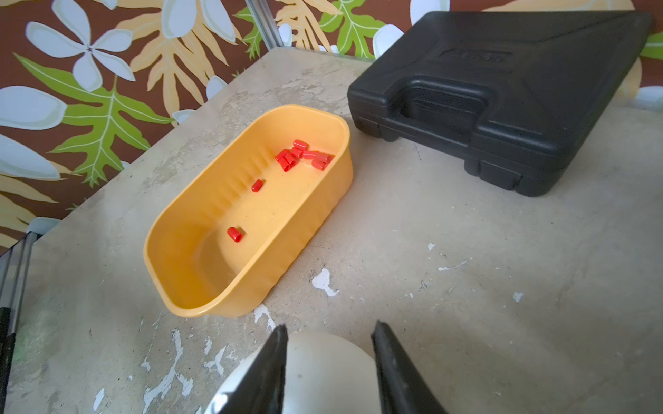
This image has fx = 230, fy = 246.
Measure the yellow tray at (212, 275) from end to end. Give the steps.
Physical size ~ 24.2 cm
Endpoints: (169, 308), (329, 113)
Size in the image = sqrt((329 - 169)**2 + (308 - 113)**2) = 252 px
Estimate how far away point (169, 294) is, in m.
0.212
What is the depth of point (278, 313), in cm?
23.7
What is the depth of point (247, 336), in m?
0.235
